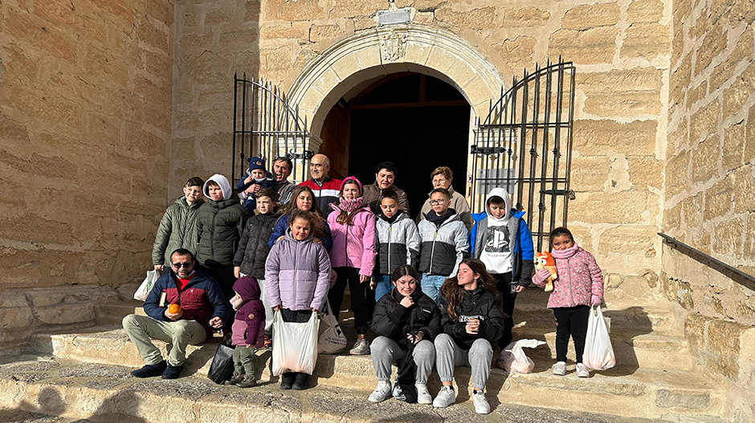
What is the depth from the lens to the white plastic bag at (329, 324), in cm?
365.8
